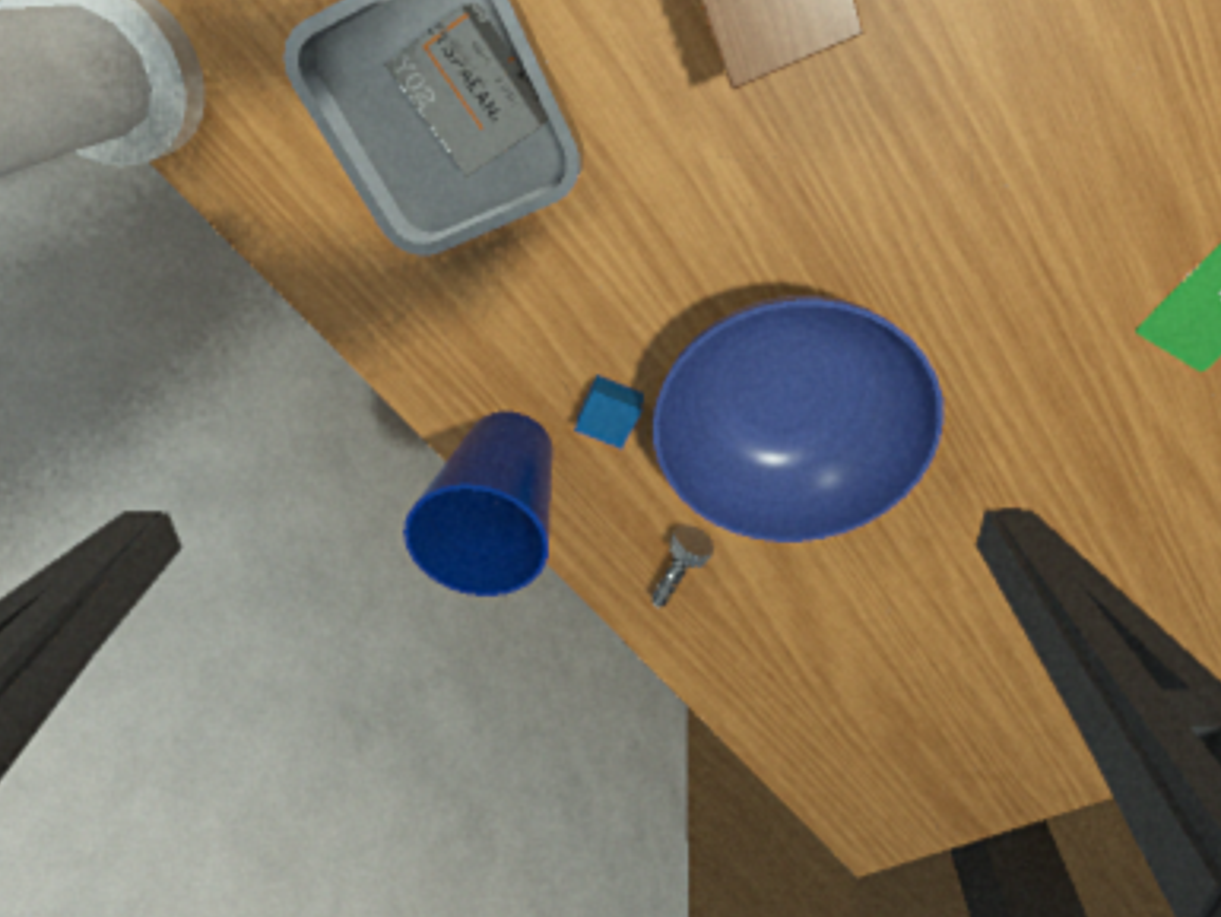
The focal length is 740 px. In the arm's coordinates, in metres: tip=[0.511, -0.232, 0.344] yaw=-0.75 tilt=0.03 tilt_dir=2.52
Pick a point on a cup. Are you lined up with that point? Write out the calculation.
Cup: at (486, 525)
Spot straight below the gripper: (656, 106)
Gap right in the picture ≈ -0.103 m
Gap up in the picture ≈ -0.238 m
Picture right, in the arm's axes = (cos(yaw), sin(yaw)) = (cos(-0.75), sin(-0.75)) = (0.732, -0.682)
Picture up, in the arm's axes = (-sin(yaw), cos(yaw)) = (0.682, 0.732)
Move = gap right * picture right + gap up * picture up = -0.103 * (0.732, -0.682) + (-0.238) * (0.682, 0.732) = (-0.238, -0.104) m
Target = tip + move = (0.511, -0.232) + (-0.238, -0.104) = (0.273, -0.336) m
Distance to move = sqrt((-0.238)^2 + (-0.104)^2) = 0.260 m
Lined up (within 0.02 m)? 0.260 >= 0.02, so no
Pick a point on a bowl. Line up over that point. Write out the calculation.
Bowl: at (797, 420)
Spot straight below the gripper: (656, 106)
Gap right in the picture ≈ 0.086 m
Gap up in the picture ≈ -0.183 m
Picture right, in the arm's axes = (cos(yaw), sin(yaw)) = (cos(-0.75), sin(-0.75)) = (0.732, -0.682)
Picture up, in the arm's axes = (-sin(yaw), cos(yaw)) = (0.682, 0.732)
Move = gap right * picture right + gap up * picture up = 0.086 * (0.732, -0.682) + (-0.183) * (0.682, 0.732) = (-0.062, -0.193) m
Target = tip + move = (0.511, -0.232) + (-0.062, -0.193) = (0.449, -0.425) m
Distance to move = sqrt((-0.062)^2 + (-0.193)^2) = 0.203 m
Lined up before the move (within 0.02 m)? 0.203 >= 0.02, so no
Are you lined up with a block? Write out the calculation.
Block: at (610, 410)
Spot straight below the gripper: (656, 106)
Gap right in the picture ≈ -0.026 m
Gap up in the picture ≈ -0.168 m
Picture right, in the arm's axes = (cos(yaw), sin(yaw)) = (cos(-0.75), sin(-0.75)) = (0.732, -0.682)
Picture up, in the arm's axes = (-sin(yaw), cos(yaw)) = (0.682, 0.732)
Move = gap right * picture right + gap up * picture up = -0.026 * (0.732, -0.682) + (-0.168) * (0.682, 0.732) = (-0.134, -0.105) m
Target = tip + move = (0.511, -0.232) + (-0.134, -0.105) = (0.377, -0.337) m
Distance to move = sqrt((-0.134)^2 + (-0.105)^2) = 0.170 m
Lined up (within 0.02 m)? 0.170 >= 0.02, so no
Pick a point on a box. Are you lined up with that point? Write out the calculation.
Box: at (467, 87)
Spot straight below the gripper: (656, 106)
Gap right in the picture ≈ -0.085 m
Gap up in the picture ≈ 0.014 m
Picture right, in the arm's axes = (cos(yaw), sin(yaw)) = (cos(-0.75), sin(-0.75)) = (0.732, -0.682)
Picture up, in the arm's axes = (-sin(yaw), cos(yaw)) = (0.682, 0.732)
Move = gap right * picture right + gap up * picture up = -0.085 * (0.732, -0.682) + 0.014 * (0.682, 0.732) = (-0.053, 0.068) m
Target = tip + move = (0.511, -0.232) + (-0.053, 0.068) = (0.458, -0.164) m
Distance to move = sqrt((-0.053)^2 + 0.068^2) = 0.086 m
Lined up (within 0.02 m)? 0.086 >= 0.02, so no
